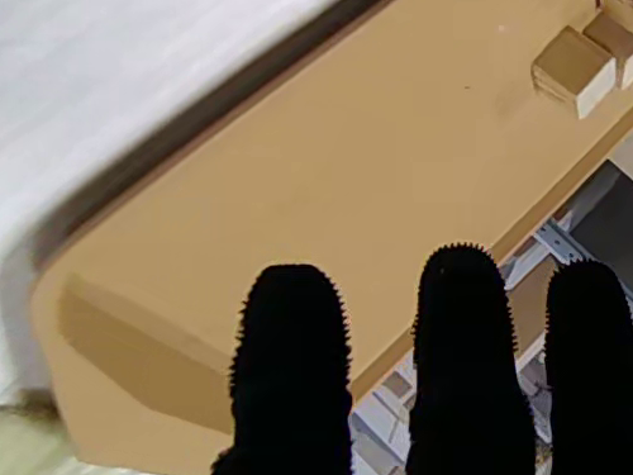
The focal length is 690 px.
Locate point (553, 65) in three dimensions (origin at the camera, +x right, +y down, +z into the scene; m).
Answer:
(0.110, -0.082, 0.309)

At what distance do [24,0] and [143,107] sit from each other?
0.135 ft

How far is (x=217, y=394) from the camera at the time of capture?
0.990ft

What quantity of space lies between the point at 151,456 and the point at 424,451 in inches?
7.62

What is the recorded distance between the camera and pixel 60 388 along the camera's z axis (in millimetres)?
220

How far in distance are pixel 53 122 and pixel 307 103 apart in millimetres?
71

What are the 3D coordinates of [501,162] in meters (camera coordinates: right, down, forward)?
(0.100, -0.041, 0.364)

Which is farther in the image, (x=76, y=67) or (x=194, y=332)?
(x=194, y=332)

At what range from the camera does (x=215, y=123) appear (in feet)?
0.676

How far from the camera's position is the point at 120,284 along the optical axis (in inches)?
9.23

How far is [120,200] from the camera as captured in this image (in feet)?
0.658

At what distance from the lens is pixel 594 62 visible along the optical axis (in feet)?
1.000

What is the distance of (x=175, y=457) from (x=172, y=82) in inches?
5.98

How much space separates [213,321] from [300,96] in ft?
0.339

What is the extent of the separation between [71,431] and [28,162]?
9.0 cm

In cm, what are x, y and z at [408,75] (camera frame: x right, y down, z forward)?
(3.3, -5.8, 24.8)

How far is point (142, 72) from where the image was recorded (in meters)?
0.188

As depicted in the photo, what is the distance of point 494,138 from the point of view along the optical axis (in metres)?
0.338

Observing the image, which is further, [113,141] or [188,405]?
[188,405]

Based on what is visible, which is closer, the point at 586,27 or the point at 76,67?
the point at 76,67

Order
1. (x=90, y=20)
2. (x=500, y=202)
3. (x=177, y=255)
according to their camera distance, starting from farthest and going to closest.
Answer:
(x=500, y=202) > (x=177, y=255) > (x=90, y=20)

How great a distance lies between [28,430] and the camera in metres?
0.248

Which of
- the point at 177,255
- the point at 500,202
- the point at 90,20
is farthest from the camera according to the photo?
the point at 500,202
